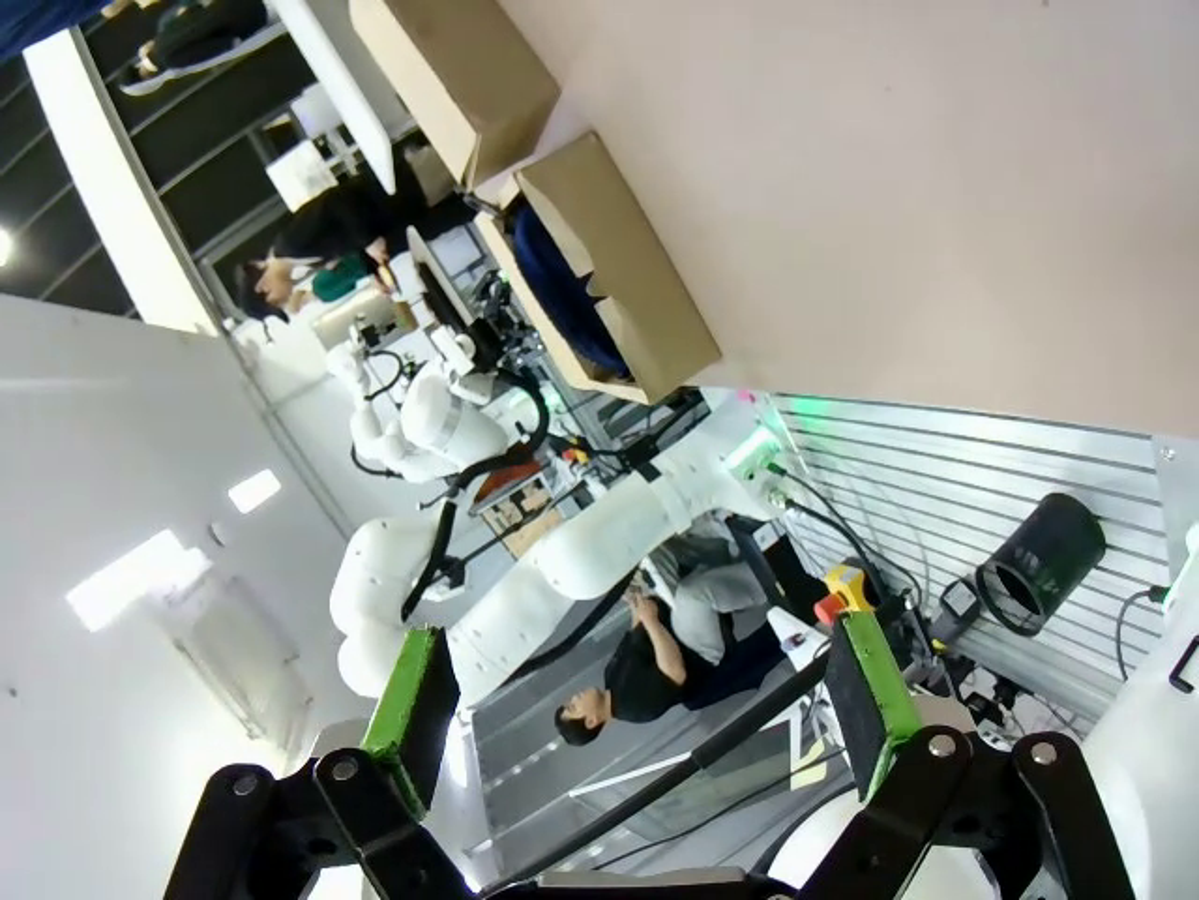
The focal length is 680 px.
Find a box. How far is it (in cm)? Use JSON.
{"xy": [576, 188], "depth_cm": 55.8}
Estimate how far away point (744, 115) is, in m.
0.36
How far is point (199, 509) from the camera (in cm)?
334.0
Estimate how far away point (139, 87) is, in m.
2.90
